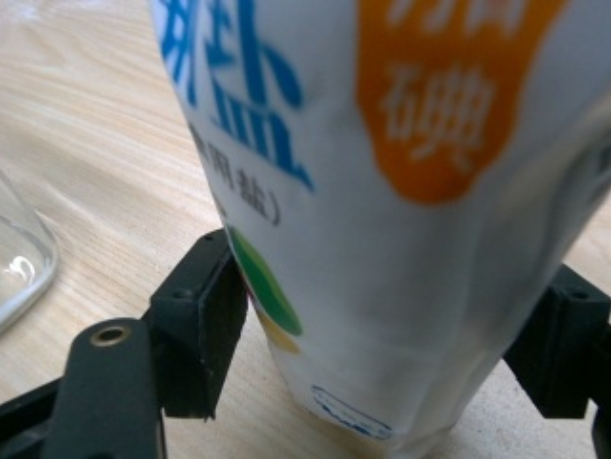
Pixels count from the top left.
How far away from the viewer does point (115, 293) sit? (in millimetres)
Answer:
roughly 143 millimetres
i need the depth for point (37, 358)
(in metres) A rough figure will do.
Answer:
roughly 0.13 metres
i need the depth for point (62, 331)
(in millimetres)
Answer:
roughly 135 millimetres
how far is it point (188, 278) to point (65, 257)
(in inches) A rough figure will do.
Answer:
roughly 4 inches
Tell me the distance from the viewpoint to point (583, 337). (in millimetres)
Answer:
roughly 68 millimetres
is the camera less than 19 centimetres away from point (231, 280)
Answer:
yes
